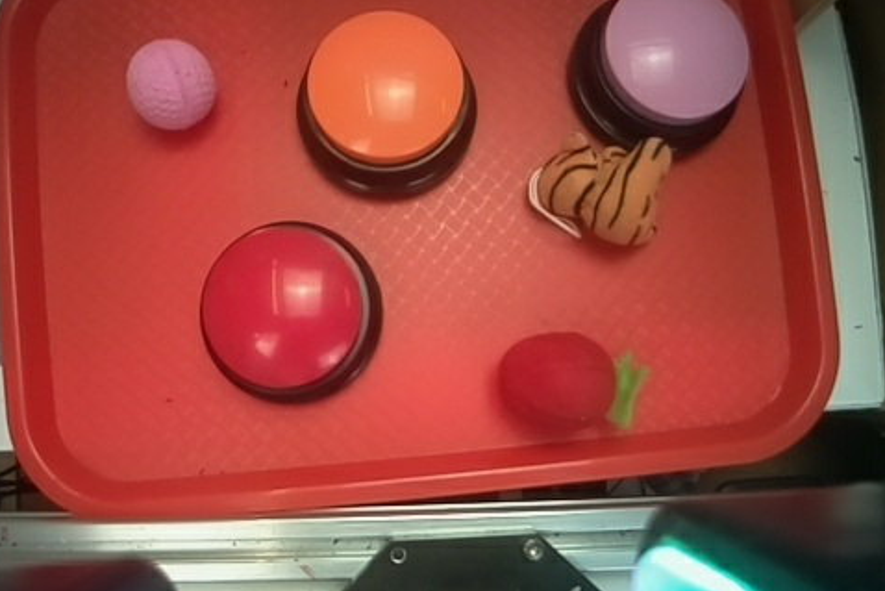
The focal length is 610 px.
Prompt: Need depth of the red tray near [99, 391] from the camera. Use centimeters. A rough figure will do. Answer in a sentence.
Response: The range from the camera to the red tray near [99, 391] is 30 centimeters.

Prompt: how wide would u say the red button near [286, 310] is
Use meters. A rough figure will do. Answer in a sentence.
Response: The red button near [286, 310] has a width of 0.08 meters.

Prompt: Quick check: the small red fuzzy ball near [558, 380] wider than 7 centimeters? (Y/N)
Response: N.

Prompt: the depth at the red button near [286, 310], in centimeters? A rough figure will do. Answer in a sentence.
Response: The depth of the red button near [286, 310] is 27 centimeters.

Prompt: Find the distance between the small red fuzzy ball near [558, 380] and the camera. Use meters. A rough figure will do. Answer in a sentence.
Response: Along the camera's viewing axis, the small red fuzzy ball near [558, 380] is 0.26 meters out.

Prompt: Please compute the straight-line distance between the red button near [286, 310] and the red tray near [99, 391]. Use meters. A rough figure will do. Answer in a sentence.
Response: A string stretched from the red button near [286, 310] to the red tray near [99, 391] would measure 0.11 meters.

